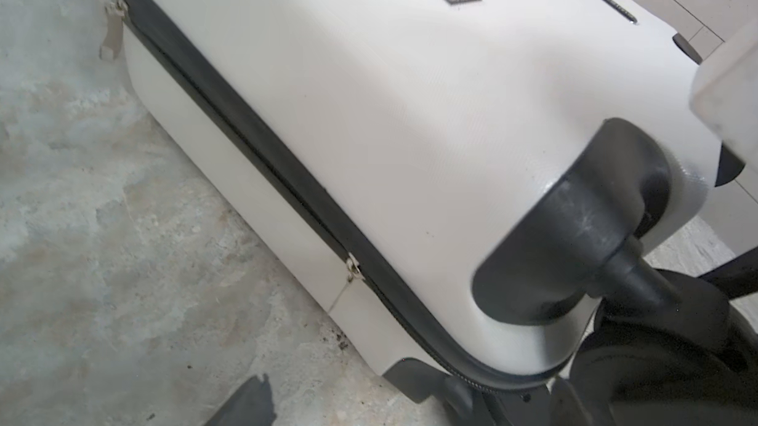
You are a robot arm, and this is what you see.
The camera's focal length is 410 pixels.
### What depth does the camera see the luggage at, in cm? No need to be exact.
15

### Sideways and up-down adjustment to point the claw at the luggage, in cm? No need to be exact.
right 1, up 4

